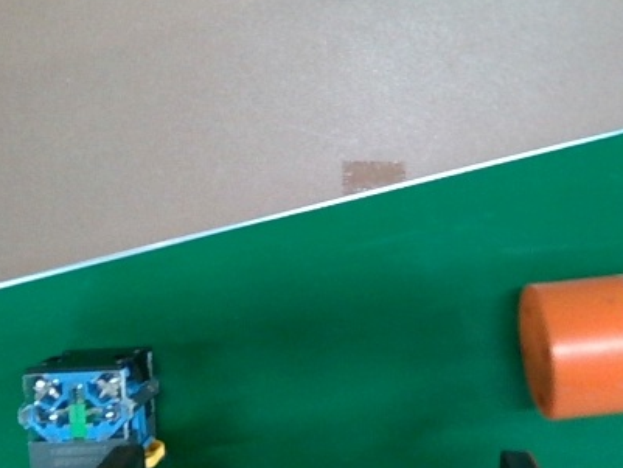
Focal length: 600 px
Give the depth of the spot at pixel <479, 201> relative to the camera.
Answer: In camera coordinates, the spot at pixel <479, 201> has a depth of 20.6 cm.
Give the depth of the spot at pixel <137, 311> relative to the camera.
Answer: In camera coordinates, the spot at pixel <137, 311> has a depth of 22.0 cm.
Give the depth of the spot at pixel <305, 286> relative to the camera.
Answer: In camera coordinates, the spot at pixel <305, 286> has a depth of 21.4 cm.
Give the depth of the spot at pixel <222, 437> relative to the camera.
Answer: In camera coordinates, the spot at pixel <222, 437> has a depth of 22.2 cm.
